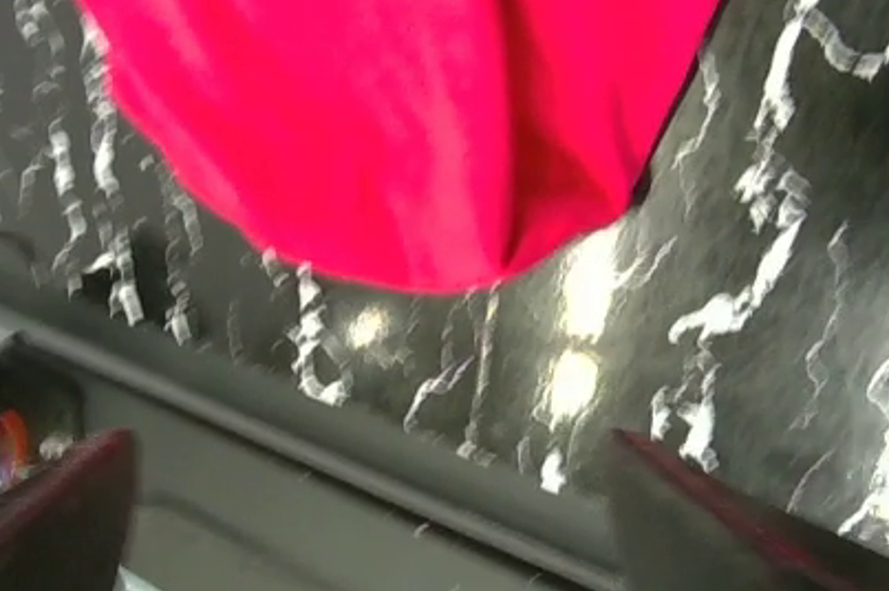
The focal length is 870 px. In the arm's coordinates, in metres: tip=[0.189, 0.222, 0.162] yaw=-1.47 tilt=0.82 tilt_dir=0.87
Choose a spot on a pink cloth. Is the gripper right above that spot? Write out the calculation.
Pink cloth: pixel (404, 25)
Where the gripper would land: (667, 275)
Gap right in the picture ~ -0.077 m
Gap up in the picture ~ 0.073 m
Picture right, in the arm's axes = (cos(yaw), sin(yaw)) = (cos(-1.47), sin(-1.47)) = (0.101, -0.995)
Picture up, in the arm's axes = (-sin(yaw), cos(yaw)) = (0.995, 0.101)
Move = gap right * picture right + gap up * picture up = -0.077 * (0.101, -0.995) + 0.073 * (0.995, 0.101) = (0.065, 0.084) m
New position = tip + move = (0.189, 0.222) + (0.065, 0.084) = (0.254, 0.306) m
Length of the move = sqrt(0.065**2 + 0.084**2) = 0.106 m
Lined up (within 0.02 m)? 0.106 >= 0.02, so no
